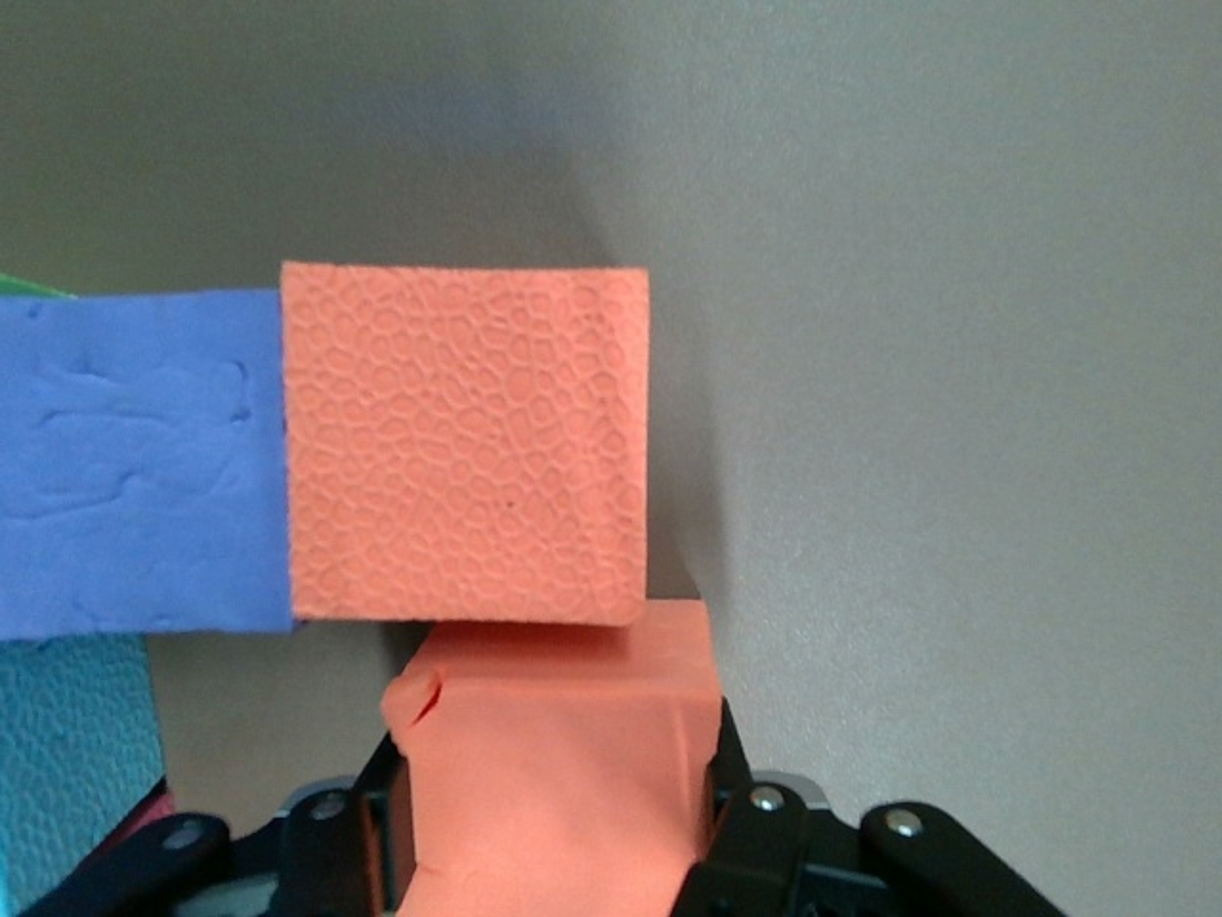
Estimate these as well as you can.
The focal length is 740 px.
The span of the orange block at pixel (x=464, y=405) from edge to edge is two inches.
The orange block at pixel (x=464, y=405) appears at a camera distance of five inches.
